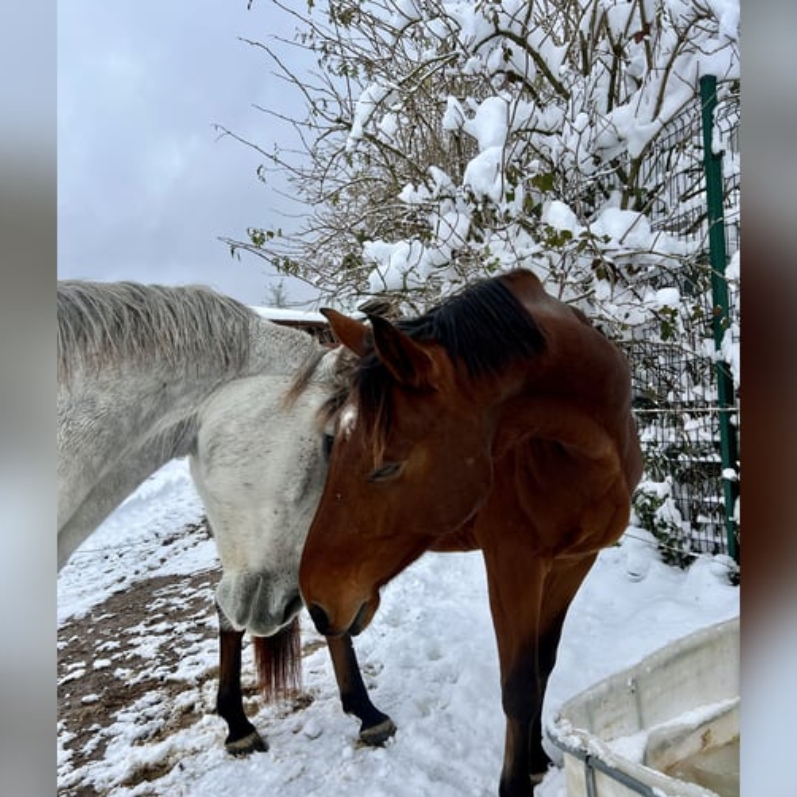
Q: Can the hand, opened 9 centimetres, get around the green metal fence post at [718, 296]? (yes/no)
A: yes
Q: Between the green metal fence post at [718, 296] and the bay horse at [477, 480], which is at greater depth?
A: the green metal fence post
Q: Longest visible extent of the green metal fence post at [718, 296]?
A: approximately 224 centimetres
